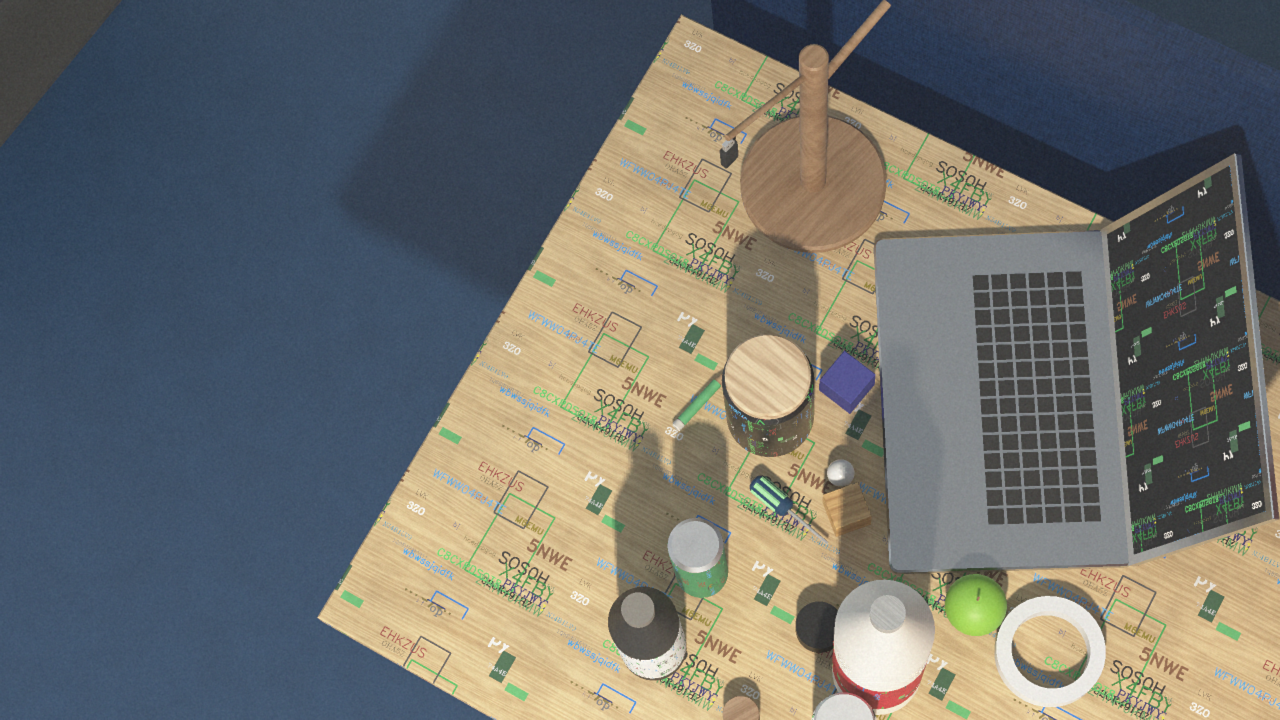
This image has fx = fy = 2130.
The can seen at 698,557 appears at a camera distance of 201 cm.
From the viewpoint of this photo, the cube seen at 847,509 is 211 cm away.
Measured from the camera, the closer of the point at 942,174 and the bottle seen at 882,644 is the bottle seen at 882,644.
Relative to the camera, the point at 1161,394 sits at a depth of 208 cm.
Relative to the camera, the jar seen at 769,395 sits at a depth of 204 cm.
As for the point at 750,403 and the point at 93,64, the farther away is the point at 93,64.
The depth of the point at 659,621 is 195 cm.
